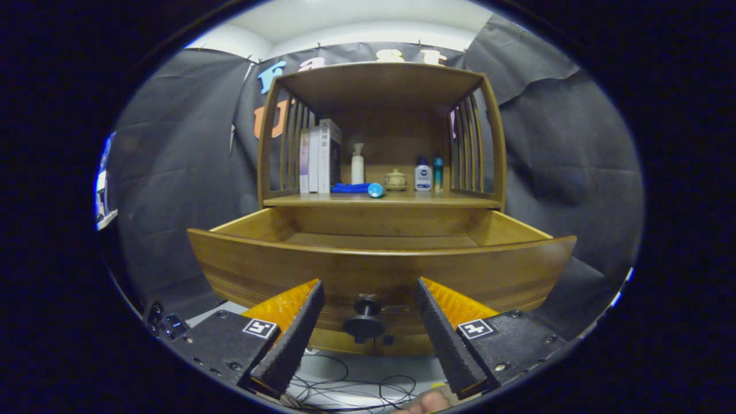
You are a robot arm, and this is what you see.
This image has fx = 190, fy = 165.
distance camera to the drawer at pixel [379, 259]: 13.8cm.
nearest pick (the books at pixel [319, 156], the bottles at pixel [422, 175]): The books.
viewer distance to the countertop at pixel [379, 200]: 36.4cm.
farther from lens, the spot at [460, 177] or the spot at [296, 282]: The spot at [460, 177].
